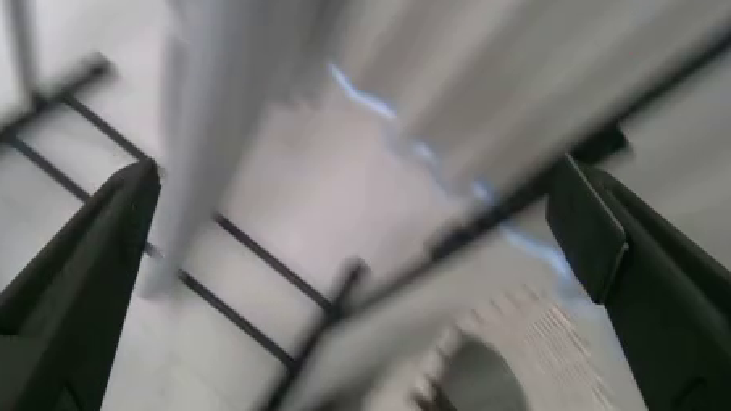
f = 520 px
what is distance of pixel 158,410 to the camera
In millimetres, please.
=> 879 millimetres.
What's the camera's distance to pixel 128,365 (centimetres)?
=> 88.5 centimetres.
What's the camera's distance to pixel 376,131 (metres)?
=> 1.440 metres.
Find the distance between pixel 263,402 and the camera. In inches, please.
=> 38.1 inches.
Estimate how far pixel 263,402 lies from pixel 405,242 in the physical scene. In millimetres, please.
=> 520 millimetres.
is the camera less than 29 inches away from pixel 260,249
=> No.
